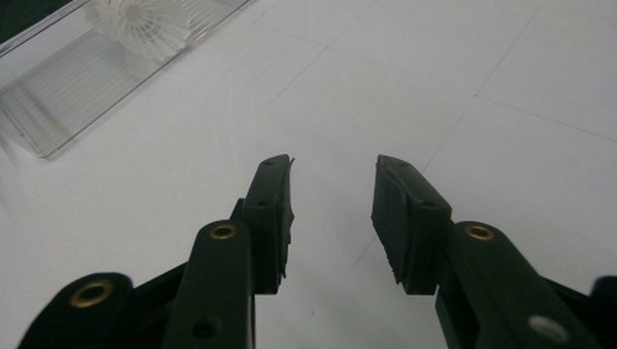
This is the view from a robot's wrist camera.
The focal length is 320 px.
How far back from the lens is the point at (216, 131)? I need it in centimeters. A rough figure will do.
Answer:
23
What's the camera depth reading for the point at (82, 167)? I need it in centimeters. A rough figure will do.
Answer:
24
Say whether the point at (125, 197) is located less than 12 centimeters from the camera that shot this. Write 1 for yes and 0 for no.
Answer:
0
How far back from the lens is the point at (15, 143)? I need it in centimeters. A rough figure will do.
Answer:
28
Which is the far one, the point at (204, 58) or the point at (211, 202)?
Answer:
point at (204, 58)
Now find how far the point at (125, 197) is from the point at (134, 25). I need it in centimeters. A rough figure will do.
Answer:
18
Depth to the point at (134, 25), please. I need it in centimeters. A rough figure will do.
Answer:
30
